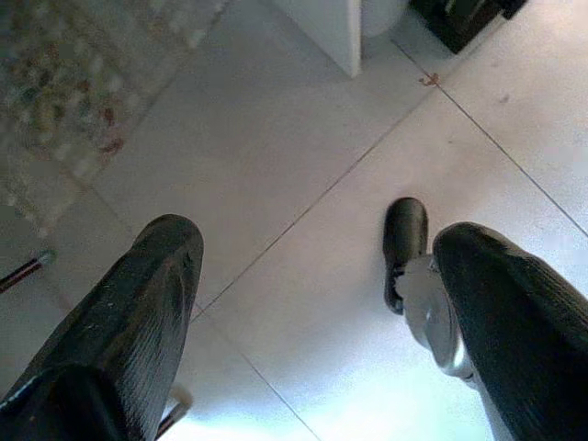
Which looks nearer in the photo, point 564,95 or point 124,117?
point 564,95

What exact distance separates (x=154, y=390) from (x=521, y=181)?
65.8cm

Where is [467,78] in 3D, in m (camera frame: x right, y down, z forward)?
(0.276, -0.230, 0.599)

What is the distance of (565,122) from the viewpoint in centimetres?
57.9

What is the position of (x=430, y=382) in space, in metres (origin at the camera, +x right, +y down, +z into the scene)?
(0.230, 0.282, 0.638)

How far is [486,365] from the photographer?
78mm

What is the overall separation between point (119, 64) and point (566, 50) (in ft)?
2.539

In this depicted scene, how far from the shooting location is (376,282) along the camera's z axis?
642 millimetres

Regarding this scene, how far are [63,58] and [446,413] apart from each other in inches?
38.71

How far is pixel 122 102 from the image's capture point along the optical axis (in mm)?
711

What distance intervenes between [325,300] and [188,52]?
51.7cm

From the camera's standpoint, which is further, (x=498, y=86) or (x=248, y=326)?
(x=248, y=326)

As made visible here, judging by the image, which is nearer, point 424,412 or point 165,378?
point 165,378

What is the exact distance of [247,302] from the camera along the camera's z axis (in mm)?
687

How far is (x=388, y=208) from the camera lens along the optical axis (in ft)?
2.069

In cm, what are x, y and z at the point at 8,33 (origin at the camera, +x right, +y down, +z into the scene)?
(-58.9, -38.0, 75.2)

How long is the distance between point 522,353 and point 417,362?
634mm

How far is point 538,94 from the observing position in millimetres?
583

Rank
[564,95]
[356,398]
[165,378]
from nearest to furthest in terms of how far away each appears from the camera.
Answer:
[165,378]
[564,95]
[356,398]

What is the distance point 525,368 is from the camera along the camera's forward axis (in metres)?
0.067

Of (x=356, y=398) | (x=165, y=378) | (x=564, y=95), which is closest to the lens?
(x=165, y=378)

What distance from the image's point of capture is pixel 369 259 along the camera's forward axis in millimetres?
642

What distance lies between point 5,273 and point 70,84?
1.398ft
